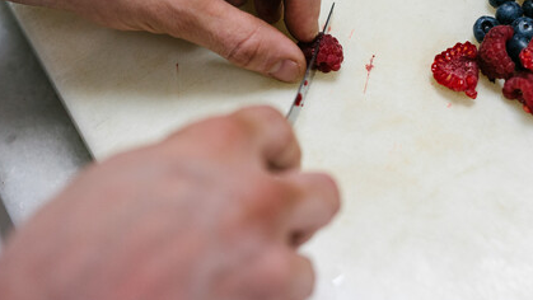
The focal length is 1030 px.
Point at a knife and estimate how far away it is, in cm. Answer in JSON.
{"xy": [307, 76], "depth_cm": 45.0}
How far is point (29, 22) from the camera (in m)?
0.474
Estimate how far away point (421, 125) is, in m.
0.450
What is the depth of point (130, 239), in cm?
30.5
